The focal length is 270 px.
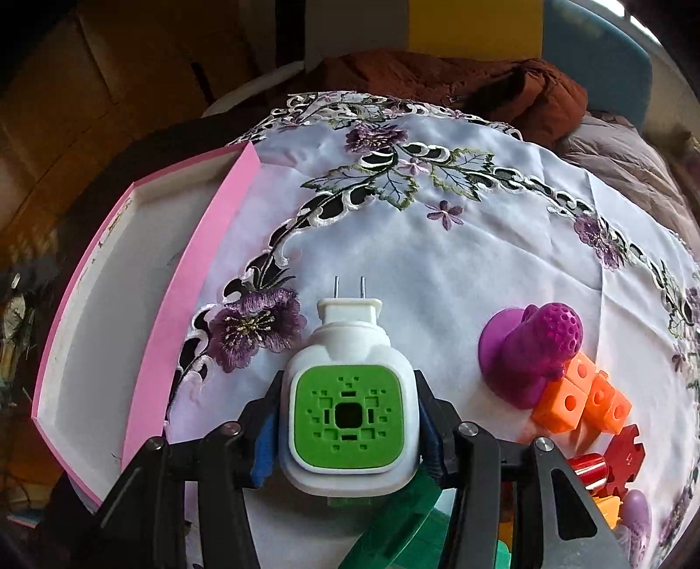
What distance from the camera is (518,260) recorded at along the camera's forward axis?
0.145m

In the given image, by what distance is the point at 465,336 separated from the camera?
5.01 inches

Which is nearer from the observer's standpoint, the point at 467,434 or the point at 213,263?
the point at 467,434

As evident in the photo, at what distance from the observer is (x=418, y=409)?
0.269ft

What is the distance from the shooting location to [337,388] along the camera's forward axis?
8.2cm

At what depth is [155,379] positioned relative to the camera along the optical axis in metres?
0.111

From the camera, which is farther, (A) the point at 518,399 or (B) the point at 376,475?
(A) the point at 518,399

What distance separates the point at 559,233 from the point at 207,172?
31.6 centimetres

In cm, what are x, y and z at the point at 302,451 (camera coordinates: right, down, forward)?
(-1.3, 4.3, 7.1)

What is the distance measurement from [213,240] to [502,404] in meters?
0.199

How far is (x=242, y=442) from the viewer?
71mm

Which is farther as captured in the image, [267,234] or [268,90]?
[268,90]

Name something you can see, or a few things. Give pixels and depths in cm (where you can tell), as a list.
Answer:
- pink tray [191, 280]: 14.4 cm
- cloth [458, 271]: 14.4 cm
- orange block [582, 401]

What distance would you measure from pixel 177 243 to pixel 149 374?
0.122 meters

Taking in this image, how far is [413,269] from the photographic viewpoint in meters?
0.147

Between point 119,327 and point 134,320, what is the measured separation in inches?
0.83

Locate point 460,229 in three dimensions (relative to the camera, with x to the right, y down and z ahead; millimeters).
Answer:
(72, -50, 158)

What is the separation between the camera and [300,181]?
20.2 cm
